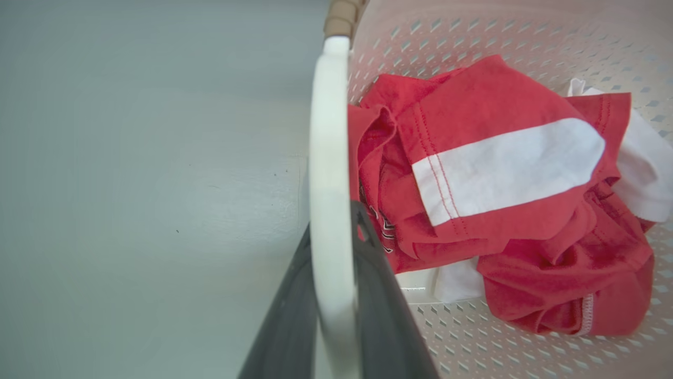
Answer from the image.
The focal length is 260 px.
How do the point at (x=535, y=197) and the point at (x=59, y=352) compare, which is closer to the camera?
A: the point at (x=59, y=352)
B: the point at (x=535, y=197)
B

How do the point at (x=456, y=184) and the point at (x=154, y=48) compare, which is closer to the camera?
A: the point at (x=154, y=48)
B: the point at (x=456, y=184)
B

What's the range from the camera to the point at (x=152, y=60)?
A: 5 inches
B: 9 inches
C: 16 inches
B

